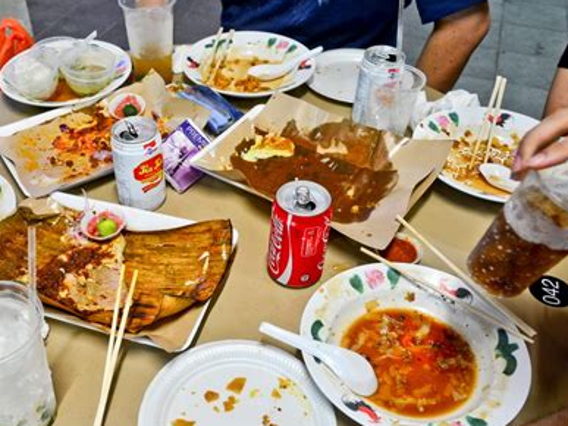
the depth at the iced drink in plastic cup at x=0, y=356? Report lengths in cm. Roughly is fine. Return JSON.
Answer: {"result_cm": 73}
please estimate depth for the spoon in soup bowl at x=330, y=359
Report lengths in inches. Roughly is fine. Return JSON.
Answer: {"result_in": 32}
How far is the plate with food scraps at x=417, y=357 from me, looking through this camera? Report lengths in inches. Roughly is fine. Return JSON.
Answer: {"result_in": 33}
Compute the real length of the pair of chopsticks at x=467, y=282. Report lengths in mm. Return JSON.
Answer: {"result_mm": 180}
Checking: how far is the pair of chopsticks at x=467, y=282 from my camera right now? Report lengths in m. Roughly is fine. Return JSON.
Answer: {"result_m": 0.89}
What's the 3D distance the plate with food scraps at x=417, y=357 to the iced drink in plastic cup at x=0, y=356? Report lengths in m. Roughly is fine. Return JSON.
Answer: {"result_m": 0.37}
